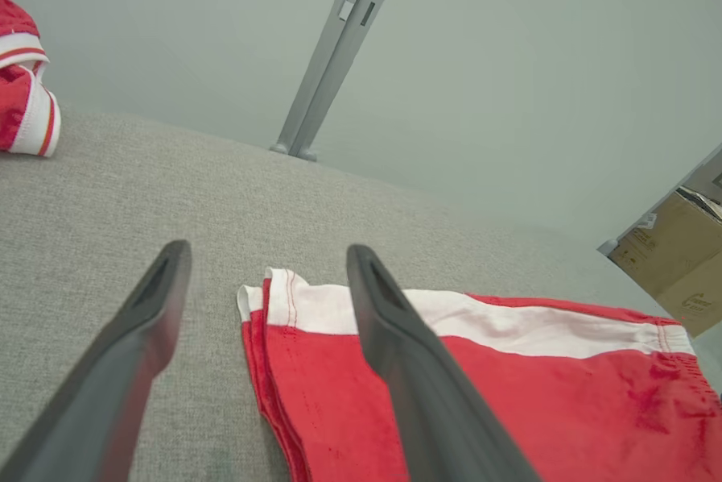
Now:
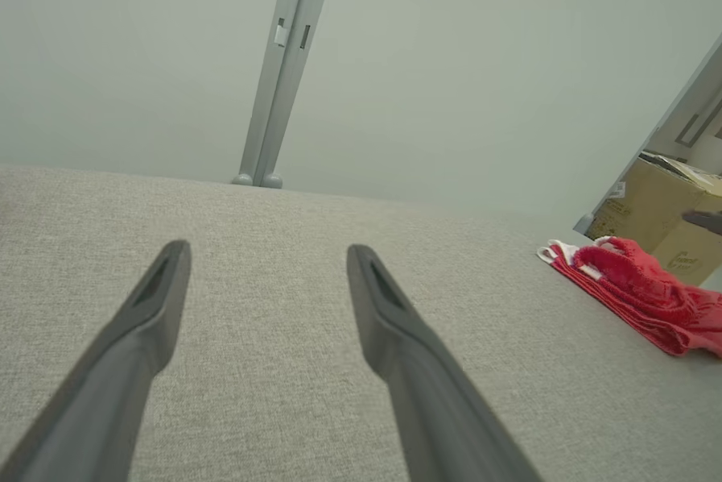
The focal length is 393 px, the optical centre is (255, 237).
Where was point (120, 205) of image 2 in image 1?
[177, 155]
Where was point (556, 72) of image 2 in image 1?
[613, 91]
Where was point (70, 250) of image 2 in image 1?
[132, 190]
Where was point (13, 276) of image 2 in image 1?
[81, 206]
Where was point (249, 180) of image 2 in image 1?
[285, 151]
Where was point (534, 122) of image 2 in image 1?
[580, 139]
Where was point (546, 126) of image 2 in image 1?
[591, 145]
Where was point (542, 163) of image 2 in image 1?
[578, 181]
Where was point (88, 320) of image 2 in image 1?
[149, 258]
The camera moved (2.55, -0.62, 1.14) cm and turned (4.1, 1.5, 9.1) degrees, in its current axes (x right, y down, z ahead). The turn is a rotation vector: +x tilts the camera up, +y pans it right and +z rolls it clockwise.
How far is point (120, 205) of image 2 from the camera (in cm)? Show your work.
Same point in image 1: (177, 155)
Lens distortion: small
Corrected for the turn = (177, 155) rotated by (-4.1, -1.5, -9.1) degrees = (157, 197)
Disparity in x = 157 − 120 = 37 px
Pixels from centre = 157 − 255 = -98 px
Depth = (focal length × move right − pixels from centre × move ahead) ÷ disparity = (393 × 2.55 − (-98) × 1.14) ÷ 37 = (1002.15 − (-111.72)) ÷ 37 = 1113.87 ÷ 37 = 30.1 cm
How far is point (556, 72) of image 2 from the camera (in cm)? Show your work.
Same point in image 1: (613, 91)
Lens distortion: too large to triangulate
Depth by eye ≈ 70.3 cm
